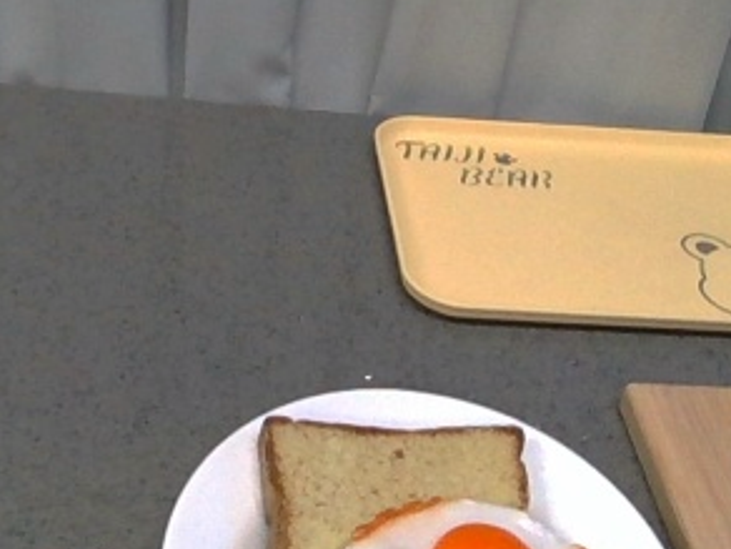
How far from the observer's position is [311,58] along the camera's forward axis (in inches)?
29.31

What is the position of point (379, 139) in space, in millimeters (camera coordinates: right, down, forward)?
(9, -97, 721)

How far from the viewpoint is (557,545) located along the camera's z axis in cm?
36.8

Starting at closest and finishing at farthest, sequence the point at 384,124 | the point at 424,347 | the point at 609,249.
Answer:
1. the point at 424,347
2. the point at 609,249
3. the point at 384,124

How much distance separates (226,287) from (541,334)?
0.18 m

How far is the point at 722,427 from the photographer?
1.672 feet

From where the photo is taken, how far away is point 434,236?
0.64 meters

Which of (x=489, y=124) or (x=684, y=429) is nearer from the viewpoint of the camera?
(x=684, y=429)

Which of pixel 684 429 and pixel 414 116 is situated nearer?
pixel 684 429

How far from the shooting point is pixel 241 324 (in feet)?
1.79

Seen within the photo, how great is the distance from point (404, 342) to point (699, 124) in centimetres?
36.7

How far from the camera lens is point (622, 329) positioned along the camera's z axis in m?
0.59

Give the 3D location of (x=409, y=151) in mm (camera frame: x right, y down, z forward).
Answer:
(30, -89, 730)

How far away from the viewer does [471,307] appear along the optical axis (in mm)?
570

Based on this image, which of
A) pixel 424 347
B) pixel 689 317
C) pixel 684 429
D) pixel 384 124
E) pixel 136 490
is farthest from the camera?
pixel 384 124

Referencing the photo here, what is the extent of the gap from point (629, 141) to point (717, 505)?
369 mm

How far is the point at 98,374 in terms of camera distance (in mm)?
495

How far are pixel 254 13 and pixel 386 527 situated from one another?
46.4cm

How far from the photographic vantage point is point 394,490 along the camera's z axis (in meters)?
0.38

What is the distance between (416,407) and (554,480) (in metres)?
0.07

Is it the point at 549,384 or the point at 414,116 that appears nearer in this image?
the point at 549,384

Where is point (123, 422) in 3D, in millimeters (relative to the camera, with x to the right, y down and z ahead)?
(-115, 70, 469)

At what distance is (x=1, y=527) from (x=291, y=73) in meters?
0.44
